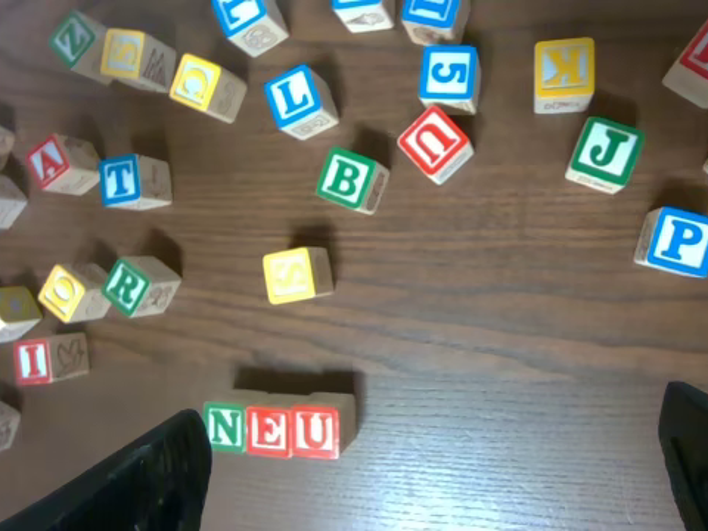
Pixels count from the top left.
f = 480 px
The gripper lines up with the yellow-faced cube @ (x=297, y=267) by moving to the left.
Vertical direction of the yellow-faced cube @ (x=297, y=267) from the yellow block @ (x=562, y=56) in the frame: down
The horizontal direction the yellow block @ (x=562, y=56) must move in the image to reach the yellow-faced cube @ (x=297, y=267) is left.
